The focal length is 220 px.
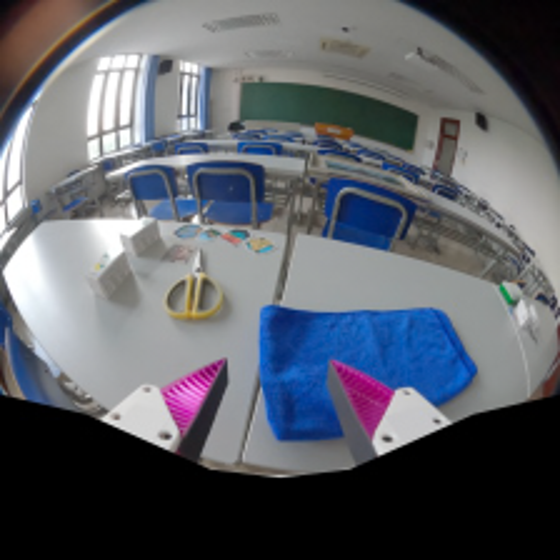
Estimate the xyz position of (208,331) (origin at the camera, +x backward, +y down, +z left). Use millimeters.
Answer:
(-248, 62, 86)

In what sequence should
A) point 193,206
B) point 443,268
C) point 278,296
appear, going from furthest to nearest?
point 193,206 > point 443,268 > point 278,296

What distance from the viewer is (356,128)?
17.514 feet

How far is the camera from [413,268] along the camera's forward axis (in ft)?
1.277

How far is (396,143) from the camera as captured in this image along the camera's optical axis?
542.7cm

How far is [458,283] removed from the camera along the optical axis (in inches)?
14.61

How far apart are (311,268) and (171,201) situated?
3.218 ft

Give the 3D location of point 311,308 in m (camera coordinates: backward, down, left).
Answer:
(-0.289, 0.039, -0.041)

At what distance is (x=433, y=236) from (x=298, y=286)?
274.8 cm

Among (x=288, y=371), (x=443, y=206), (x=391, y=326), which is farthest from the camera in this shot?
(x=443, y=206)

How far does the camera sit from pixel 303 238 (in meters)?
0.428

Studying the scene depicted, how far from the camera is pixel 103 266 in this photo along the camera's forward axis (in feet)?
0.823

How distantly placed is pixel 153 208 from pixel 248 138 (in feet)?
5.365

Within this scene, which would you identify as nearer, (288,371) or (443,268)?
(288,371)

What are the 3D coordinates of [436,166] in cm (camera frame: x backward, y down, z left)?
(-495.6, -366.9, -506.5)

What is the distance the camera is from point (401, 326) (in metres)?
0.259

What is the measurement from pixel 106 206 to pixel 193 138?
2.579 m

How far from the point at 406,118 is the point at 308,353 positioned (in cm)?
807.9

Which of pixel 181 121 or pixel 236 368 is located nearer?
pixel 236 368

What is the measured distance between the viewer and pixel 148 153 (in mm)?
2831

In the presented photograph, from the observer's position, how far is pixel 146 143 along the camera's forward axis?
3.081 m

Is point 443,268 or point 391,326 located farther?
point 443,268

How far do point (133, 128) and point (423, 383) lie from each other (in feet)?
18.662
